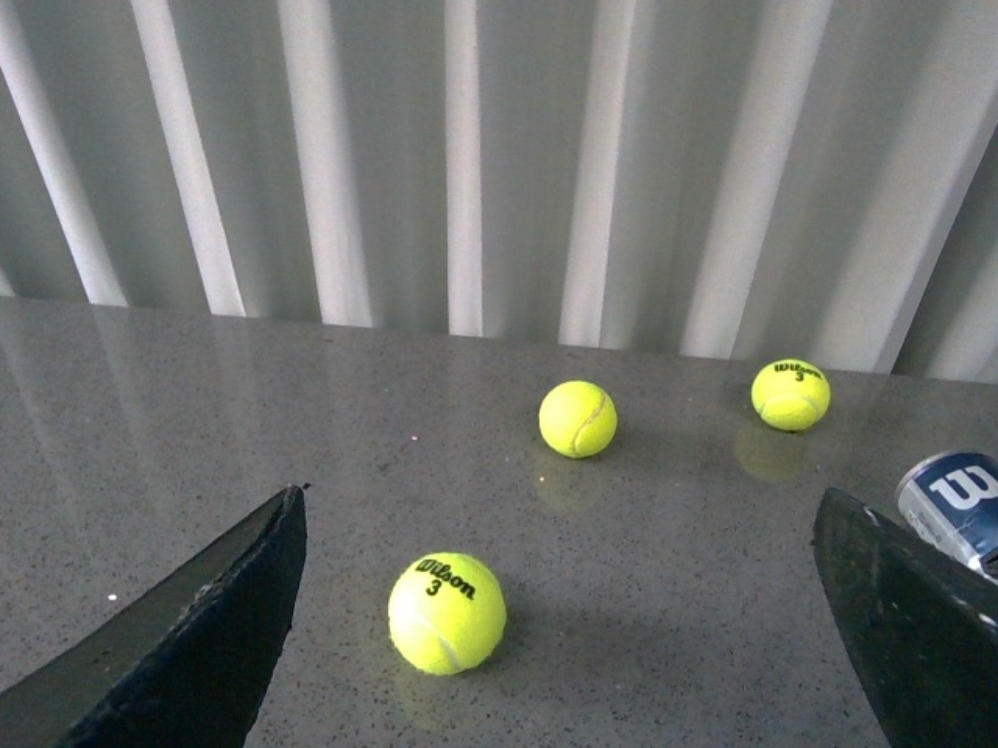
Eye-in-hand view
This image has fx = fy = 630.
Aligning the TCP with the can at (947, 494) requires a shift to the right.
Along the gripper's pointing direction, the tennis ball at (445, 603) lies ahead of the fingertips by 15.8 cm.
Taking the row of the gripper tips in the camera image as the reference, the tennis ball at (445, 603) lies below it.
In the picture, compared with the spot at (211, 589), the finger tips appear higher.
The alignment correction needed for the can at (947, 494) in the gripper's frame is 24.7 cm right and 16.1 cm down.
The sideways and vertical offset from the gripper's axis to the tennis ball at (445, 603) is 3.8 cm left and 20.6 cm down.
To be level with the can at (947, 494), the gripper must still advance 19.4 cm.
